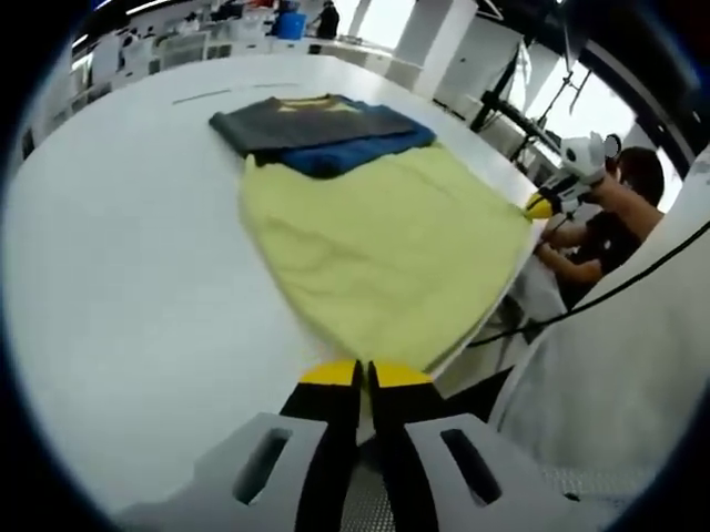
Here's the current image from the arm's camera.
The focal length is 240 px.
**Question:** camera to the spot at (443, 95) distance pls
Measure in centimeters.
**Answer:** Depth: 367.1 centimeters.

**Question:** camera distance: the spot at (200, 239) less than the spot at (173, 310)? True or false?
**Answer:** False.

**Question:** The spot at (225, 201) or the spot at (466, 213), which one's closer?
**Answer:** It looks like the spot at (225, 201) is nearer.

**Question:** Please report the distance between the lens and the spot at (340, 368). Measure in centimeters.
**Answer:** Close to 9.8 centimeters.

**Question:** How far into the scene is the spot at (443, 279), counting from the camera? Measure in centimeters.
**Answer:** 19.8 centimeters from the camera.

**Question:** How far apart are the spot at (466, 213) and the spot at (443, 95) in real space, point to point? Measure in centimeters.
**Answer:** About 494.6 centimeters, straight-line.

